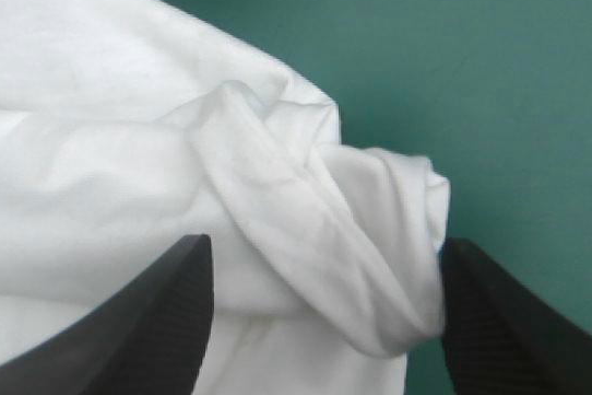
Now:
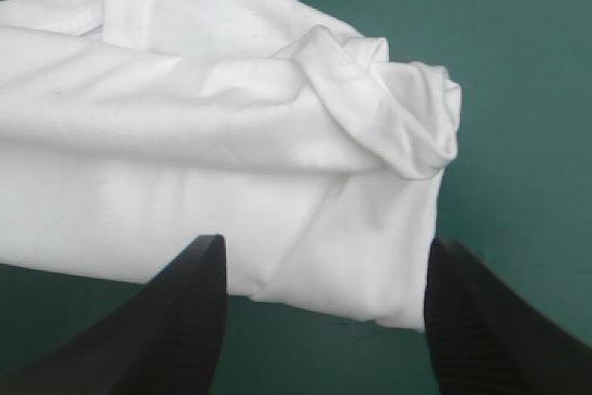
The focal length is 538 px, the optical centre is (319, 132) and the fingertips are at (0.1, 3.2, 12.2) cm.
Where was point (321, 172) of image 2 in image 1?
[232, 312]
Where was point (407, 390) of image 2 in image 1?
out of view
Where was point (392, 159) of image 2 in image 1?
[342, 321]
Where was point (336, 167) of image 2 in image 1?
[256, 310]
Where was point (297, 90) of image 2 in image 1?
[192, 193]
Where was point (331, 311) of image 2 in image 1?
out of view
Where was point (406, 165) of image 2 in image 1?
[364, 333]
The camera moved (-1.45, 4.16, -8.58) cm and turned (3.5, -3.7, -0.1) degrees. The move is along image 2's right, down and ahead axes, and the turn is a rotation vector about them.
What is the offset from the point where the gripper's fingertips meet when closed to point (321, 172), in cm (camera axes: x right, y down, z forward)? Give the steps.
Same point in image 1: (232, 312)
Lens distortion: small
Without the rotation = (232, 312) rotated by (-3.5, 3.7, 0.1) degrees = (265, 348)
Shift in y = 348 - 172 = 176 px
Pixels from centre = 348 - 132 = 216 px
Depth = (focal length * move down - pixels from centre * move ahead) / shift = (538 * 4.16 - 216 * (-8.58)) / 176 = (2238.08 - (-1853.28)) / 176 = 4091.36 / 176 = 23.2 cm
Right of the camera = (x - centre x) * depth / focal length = (321 - 319) * 23.2 / 538 = 0.1 cm
Down from the camera = (y - centre y) * depth / focal length = (172 - 132) * 23.2 / 538 = 1.7 cm
Offset = (right, down, depth) - fingertips = (0.1, 1.7, 23.2) - (0.1, 3.2, 12.2) = (0.0, -1.5, 11.0) cm
Is that point where the fingertips would close? no
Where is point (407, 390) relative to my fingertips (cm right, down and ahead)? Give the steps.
Same point in image 1: out of view, so can't triangulate
Depth ~ 25.4 cm
Right of the camera ~ 4.1 cm
Down from the camera ~ 12.0 cm
Offset = (right, down, depth) - fingertips = (4.1, 12.0, 25.4) - (0.1, 3.2, 12.2) = (4.0, 8.8, 13.2) cm
Is that point where the fingertips would close? no
